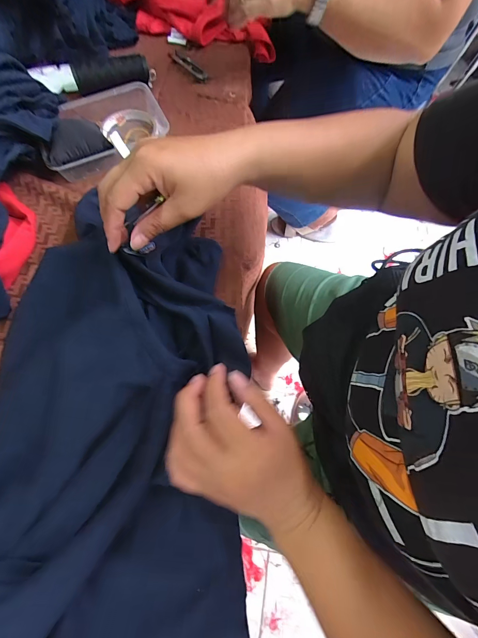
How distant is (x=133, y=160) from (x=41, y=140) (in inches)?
10.09

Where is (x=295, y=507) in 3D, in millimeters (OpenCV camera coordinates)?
(41, 136, 217)

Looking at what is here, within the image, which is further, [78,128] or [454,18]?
[454,18]

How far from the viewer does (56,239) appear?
0.398m

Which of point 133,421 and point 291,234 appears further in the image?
point 291,234

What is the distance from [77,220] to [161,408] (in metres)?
0.258

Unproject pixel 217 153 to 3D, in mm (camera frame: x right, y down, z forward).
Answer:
(-17, -132, 242)

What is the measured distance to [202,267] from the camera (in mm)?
357

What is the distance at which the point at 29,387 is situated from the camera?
0.925 ft

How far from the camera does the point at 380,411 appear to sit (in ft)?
0.840

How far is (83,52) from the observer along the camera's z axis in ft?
1.712

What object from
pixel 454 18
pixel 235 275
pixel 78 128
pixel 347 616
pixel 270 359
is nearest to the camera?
pixel 347 616

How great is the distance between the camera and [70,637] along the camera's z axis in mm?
222

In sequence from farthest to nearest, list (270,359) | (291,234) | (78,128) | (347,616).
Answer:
(291,234) > (270,359) > (78,128) > (347,616)

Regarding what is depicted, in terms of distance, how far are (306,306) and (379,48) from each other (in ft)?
1.407

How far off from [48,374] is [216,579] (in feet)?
0.767

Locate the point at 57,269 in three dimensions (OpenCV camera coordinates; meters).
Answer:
(-0.198, -0.053, 0.327)

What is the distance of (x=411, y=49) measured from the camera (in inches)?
19.34

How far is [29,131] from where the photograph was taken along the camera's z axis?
369 millimetres

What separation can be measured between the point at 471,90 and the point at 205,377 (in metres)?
0.311

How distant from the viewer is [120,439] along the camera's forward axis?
0.843 feet

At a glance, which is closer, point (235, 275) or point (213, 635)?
point (213, 635)

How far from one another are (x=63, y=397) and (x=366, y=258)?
3.873 ft
